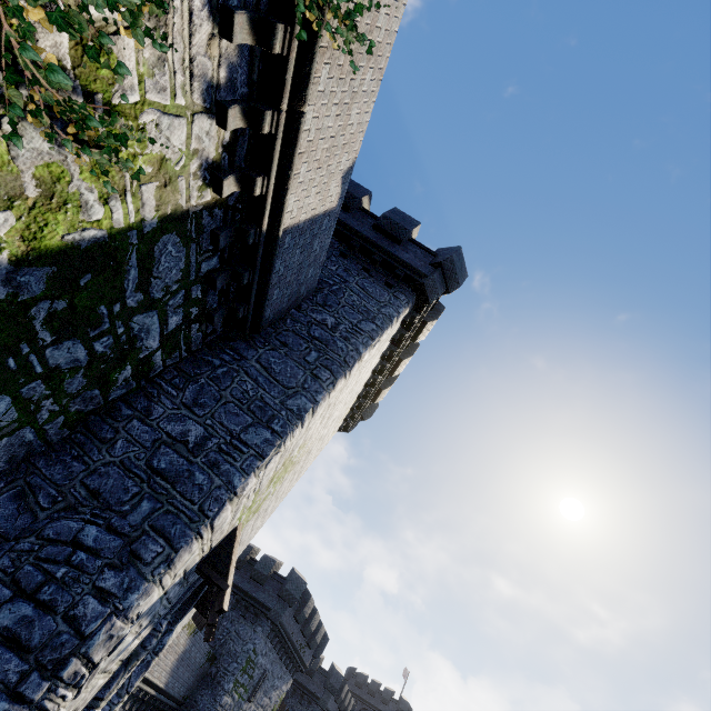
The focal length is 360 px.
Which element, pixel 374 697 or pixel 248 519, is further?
pixel 374 697

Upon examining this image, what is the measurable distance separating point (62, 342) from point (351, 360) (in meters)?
6.30

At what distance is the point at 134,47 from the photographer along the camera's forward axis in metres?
3.71

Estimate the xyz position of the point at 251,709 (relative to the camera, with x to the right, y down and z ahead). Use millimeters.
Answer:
(-7382, 25147, 25266)

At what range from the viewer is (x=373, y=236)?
1379cm

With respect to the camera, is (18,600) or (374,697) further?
(374,697)

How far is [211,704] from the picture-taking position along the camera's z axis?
21.9m

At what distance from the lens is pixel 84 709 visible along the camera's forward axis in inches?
251

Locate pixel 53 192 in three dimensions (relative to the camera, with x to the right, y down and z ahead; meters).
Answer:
(-3.29, -1.77, 3.88)

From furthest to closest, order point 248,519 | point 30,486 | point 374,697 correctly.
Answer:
point 374,697 → point 248,519 → point 30,486

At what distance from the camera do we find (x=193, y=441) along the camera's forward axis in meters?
6.94

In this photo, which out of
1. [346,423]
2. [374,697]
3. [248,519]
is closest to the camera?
[248,519]

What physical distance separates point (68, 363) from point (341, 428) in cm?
1425

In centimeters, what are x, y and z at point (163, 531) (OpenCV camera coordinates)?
(-315, 289, 584)

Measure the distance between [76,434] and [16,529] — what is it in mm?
1579

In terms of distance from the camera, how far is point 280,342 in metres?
9.32

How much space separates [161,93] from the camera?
13.8 feet

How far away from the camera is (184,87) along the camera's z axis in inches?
173

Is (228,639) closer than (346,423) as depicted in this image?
No

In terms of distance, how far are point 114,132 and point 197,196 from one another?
69.1 inches

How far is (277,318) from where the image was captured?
977 cm

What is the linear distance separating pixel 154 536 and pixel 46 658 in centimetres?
169

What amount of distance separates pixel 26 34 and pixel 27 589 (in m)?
6.13
